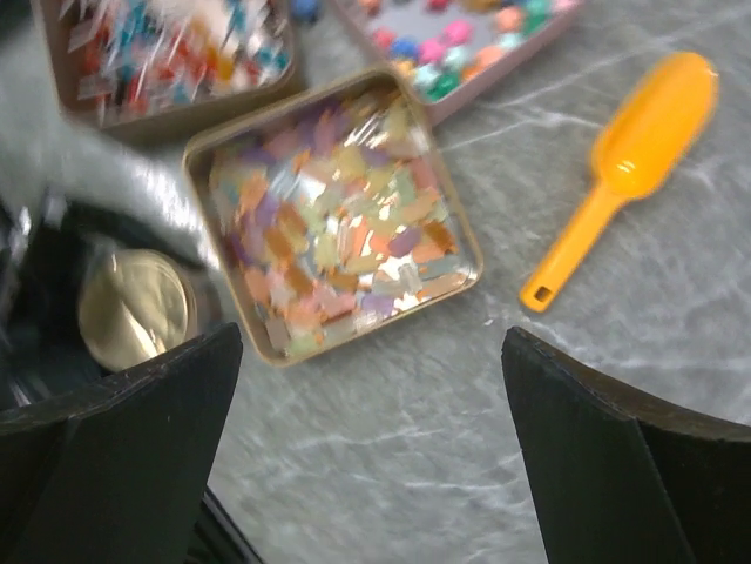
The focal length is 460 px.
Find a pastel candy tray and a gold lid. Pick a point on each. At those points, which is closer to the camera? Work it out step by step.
Pastel candy tray: at (413, 22), depth ~ 39.8 cm
Gold lid: at (134, 310), depth ~ 33.0 cm
Comparison: 33.0 < 39.8
Closer: gold lid
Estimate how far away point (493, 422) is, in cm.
39.6
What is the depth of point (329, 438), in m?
0.395
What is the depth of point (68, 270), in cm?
36.0
